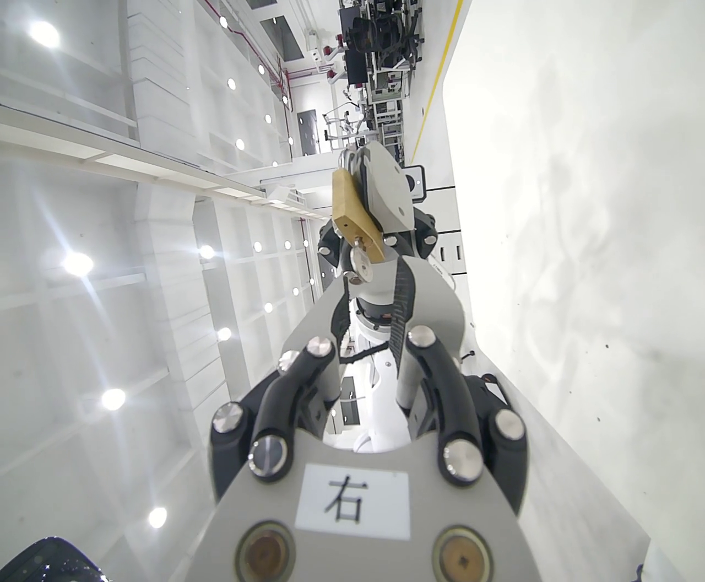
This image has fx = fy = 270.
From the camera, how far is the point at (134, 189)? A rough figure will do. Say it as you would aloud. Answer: Three hundred thirty centimetres.
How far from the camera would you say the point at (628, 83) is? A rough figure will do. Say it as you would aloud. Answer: Seventeen centimetres.
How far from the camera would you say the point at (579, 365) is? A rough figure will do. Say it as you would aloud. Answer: Twenty-eight centimetres.
